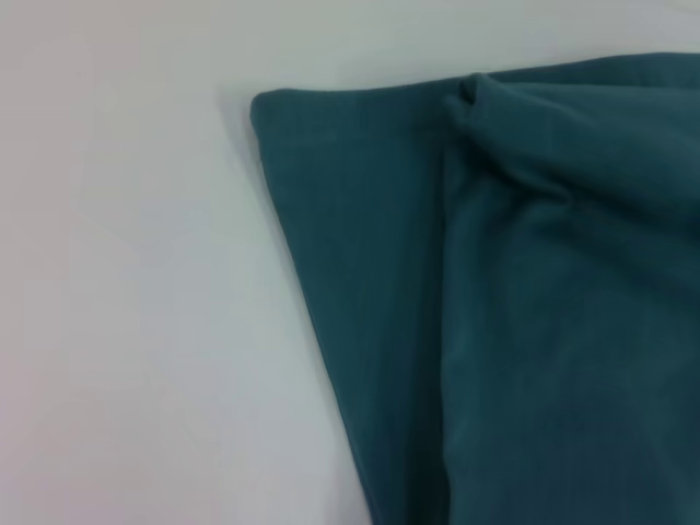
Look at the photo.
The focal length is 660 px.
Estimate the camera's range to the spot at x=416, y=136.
around 261mm

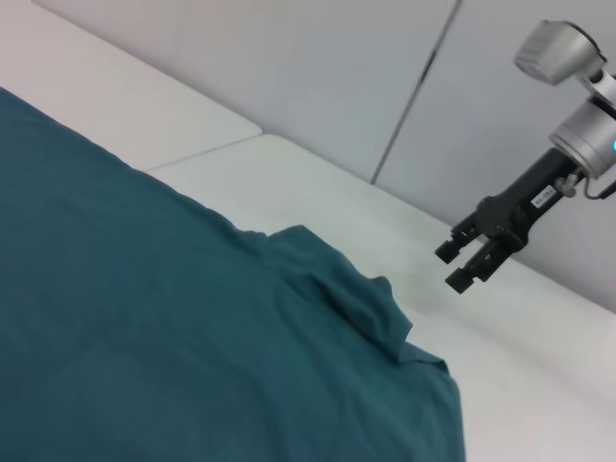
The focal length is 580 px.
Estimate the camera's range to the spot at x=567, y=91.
around 689mm

